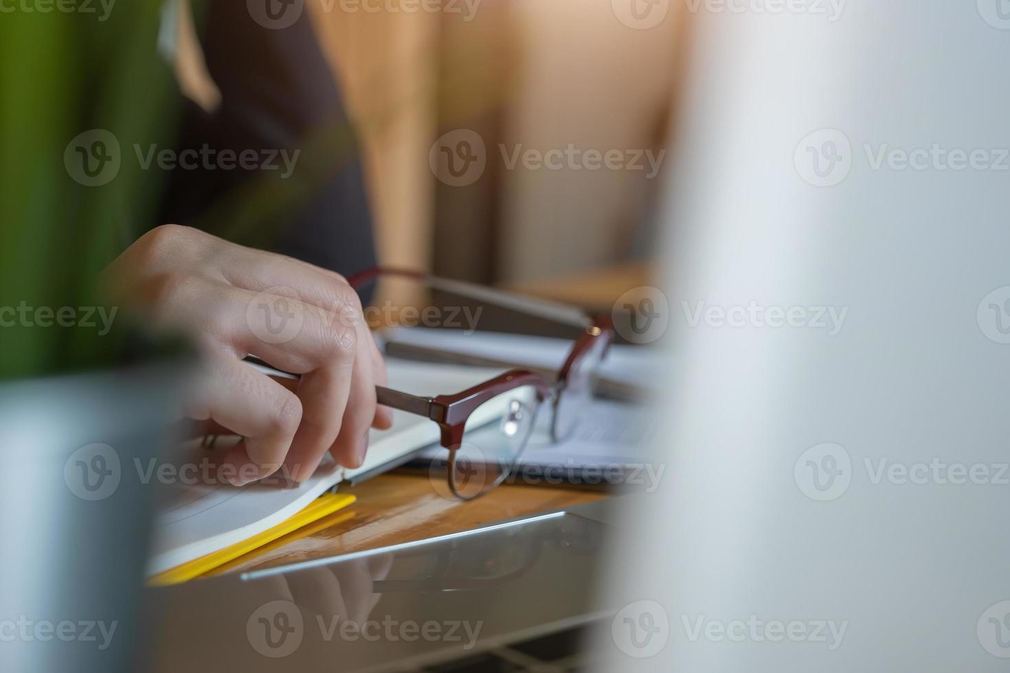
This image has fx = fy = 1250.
Taking its longest dimension, the brown eyeglass frame at pixel (492, 387) measures about 12.3 cm.
The brown eyeglass frame at pixel (492, 387) is at a depth of 41.6 cm.
Along the camera's viewing axis, the eyeglasses at pixel (501, 397) is 45.3 cm out.
A straight line from the eyeglasses at pixel (501, 397) to the brown eyeglass frame at pixel (492, 387) would be 3.8 cm long.
